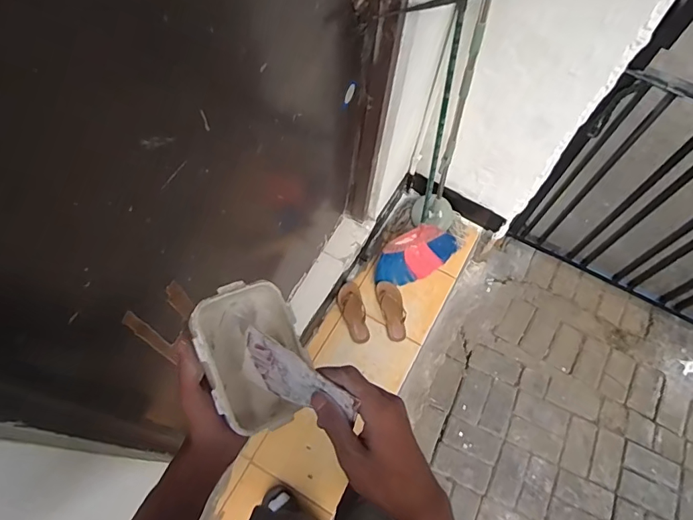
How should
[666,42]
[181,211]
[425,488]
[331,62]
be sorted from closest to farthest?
[425,488] → [181,211] → [331,62] → [666,42]

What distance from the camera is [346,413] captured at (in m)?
0.39

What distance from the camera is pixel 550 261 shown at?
7.007 ft

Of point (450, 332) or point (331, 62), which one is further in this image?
point (450, 332)

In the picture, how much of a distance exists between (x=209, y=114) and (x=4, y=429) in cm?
43.0

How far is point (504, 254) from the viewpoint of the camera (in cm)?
213.1

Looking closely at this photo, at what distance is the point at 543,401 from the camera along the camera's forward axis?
6.036 feet

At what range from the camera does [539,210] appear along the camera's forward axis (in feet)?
6.23

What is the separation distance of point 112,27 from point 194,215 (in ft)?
1.08

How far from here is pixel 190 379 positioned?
0.46m

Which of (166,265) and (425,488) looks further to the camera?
(166,265)

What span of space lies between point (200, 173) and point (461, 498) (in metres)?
1.54

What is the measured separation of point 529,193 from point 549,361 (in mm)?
749

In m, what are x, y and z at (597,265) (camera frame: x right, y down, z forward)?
(1.058, 0.021, 1.957)

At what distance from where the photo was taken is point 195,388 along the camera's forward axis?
1.504 ft

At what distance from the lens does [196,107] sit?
594 mm

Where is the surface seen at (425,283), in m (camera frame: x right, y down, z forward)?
(0.298, 0.087, 1.754)

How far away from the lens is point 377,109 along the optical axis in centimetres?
119.2

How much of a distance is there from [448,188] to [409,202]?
0.552ft

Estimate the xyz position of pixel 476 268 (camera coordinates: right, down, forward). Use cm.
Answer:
(58.0, 3.7, 207.6)

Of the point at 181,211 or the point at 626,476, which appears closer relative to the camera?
the point at 181,211

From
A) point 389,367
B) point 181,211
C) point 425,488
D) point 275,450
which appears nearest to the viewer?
point 425,488

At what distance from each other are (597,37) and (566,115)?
230mm
